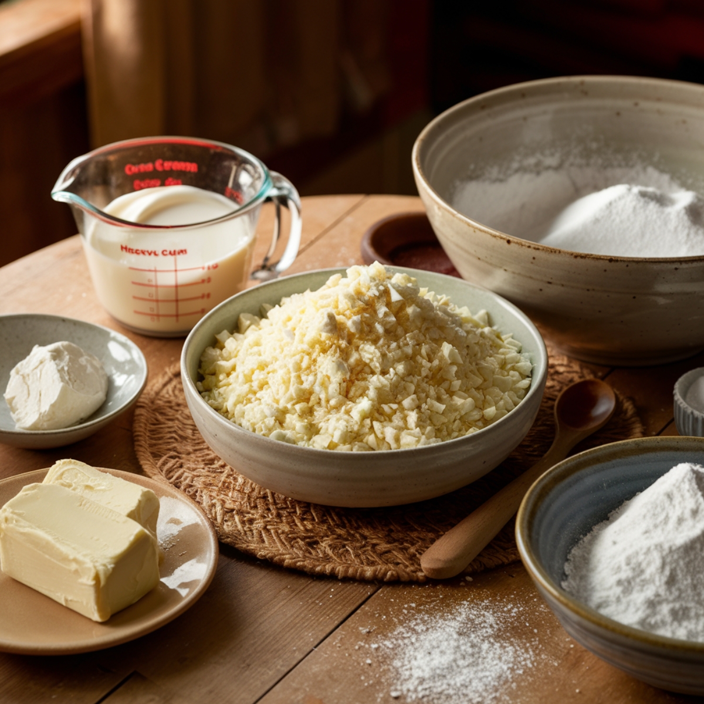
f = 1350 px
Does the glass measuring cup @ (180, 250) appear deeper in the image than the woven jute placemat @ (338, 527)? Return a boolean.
true
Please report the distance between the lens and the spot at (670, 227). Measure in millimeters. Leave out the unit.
859
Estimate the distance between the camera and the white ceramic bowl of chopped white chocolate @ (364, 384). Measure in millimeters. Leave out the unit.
726
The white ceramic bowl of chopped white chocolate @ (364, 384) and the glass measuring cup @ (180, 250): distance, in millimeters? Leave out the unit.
213
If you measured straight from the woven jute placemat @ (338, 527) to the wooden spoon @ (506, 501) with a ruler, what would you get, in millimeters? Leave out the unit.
92
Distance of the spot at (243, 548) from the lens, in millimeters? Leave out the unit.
714
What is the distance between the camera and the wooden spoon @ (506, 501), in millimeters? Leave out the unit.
727
